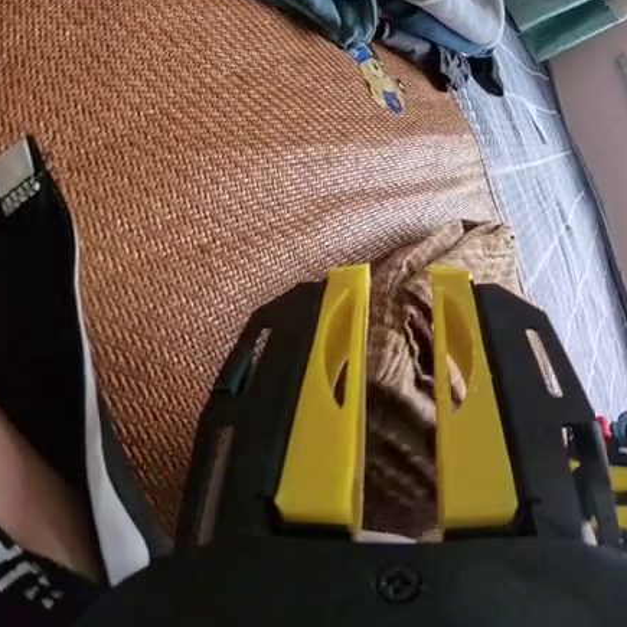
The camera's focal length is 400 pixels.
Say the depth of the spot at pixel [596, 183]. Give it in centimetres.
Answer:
About 164.2cm.
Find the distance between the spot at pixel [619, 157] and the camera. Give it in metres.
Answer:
About 1.518m.
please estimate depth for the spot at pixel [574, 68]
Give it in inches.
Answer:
About 58.0in.
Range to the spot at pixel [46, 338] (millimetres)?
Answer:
About 146mm.
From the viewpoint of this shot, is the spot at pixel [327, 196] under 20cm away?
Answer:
No.
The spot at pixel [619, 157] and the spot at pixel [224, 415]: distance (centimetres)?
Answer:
About 222.4cm.
